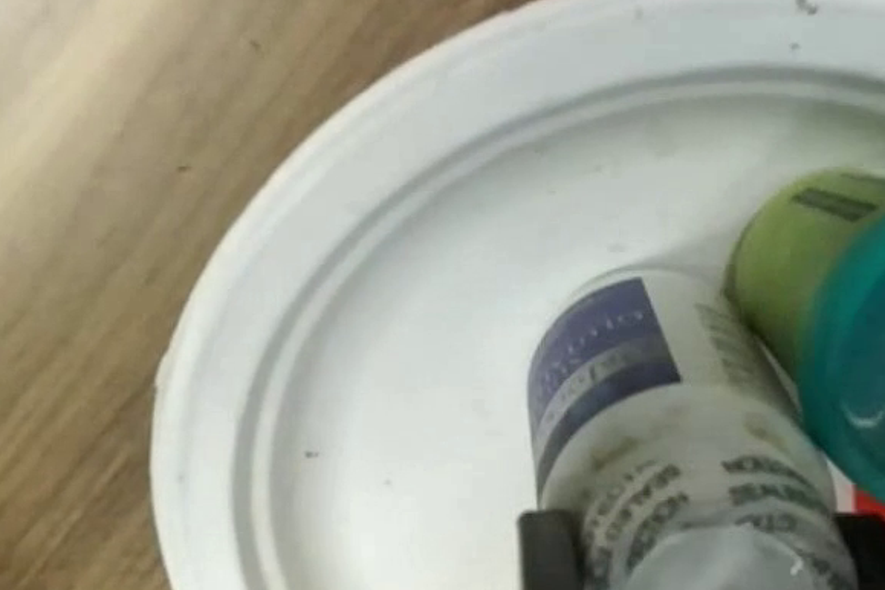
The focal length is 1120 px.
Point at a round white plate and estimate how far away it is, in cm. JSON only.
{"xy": [567, 150], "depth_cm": 20.2}
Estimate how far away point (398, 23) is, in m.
0.197
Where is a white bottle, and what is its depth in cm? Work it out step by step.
Location: (684, 466)
Opposite edges: (581, 533), (817, 453)
Apparent size = sqrt((817 - 581)**2 + (533 - 453)**2) = 249 px
True size ~ 3.6 cm
Distance = focal length * true size / apparent size = 1120 * 3.6 / 249 = 16.2 cm
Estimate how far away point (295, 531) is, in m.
0.242
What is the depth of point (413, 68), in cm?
18.1
